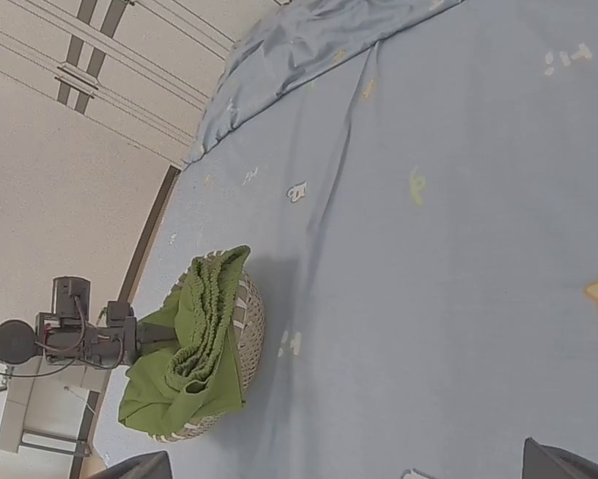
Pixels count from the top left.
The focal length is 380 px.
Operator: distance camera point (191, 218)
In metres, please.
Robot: Roughly 0.993 metres from the viewpoint.
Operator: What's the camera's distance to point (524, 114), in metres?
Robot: It's roughly 0.316 metres from the lens.
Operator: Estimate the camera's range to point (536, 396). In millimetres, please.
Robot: About 212 millimetres.
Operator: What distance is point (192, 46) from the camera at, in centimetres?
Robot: Around 147.2 centimetres.
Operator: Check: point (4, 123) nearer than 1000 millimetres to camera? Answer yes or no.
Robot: No
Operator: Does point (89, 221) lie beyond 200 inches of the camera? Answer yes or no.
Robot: No
